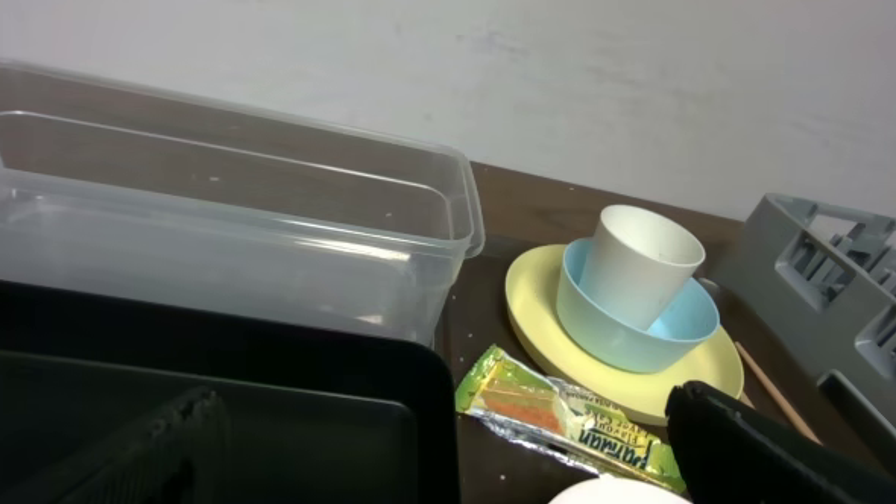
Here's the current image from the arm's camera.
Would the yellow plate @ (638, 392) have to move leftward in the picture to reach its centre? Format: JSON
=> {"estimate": "yes"}
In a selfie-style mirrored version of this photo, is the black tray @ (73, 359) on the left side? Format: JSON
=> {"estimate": "no"}
